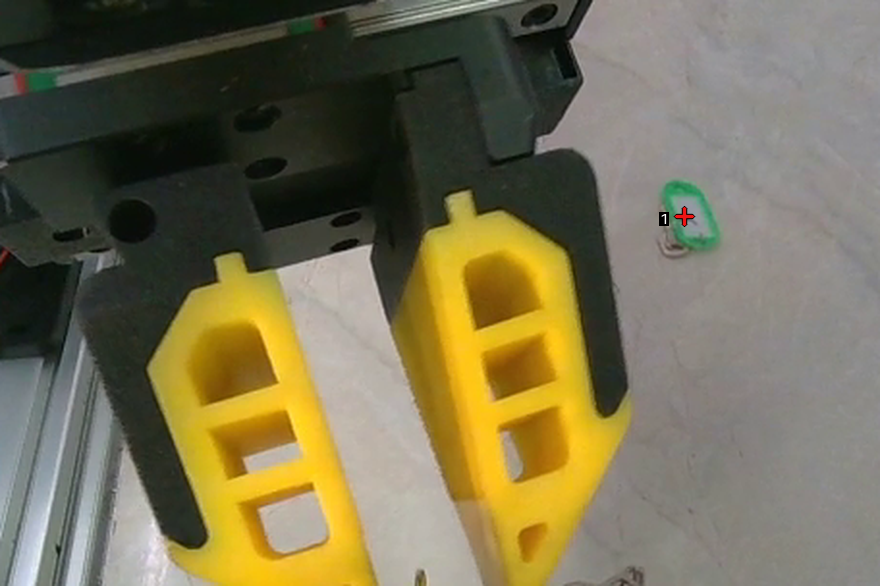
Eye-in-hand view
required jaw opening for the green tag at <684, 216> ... 2.6 cm
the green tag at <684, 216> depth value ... 38.4 cm
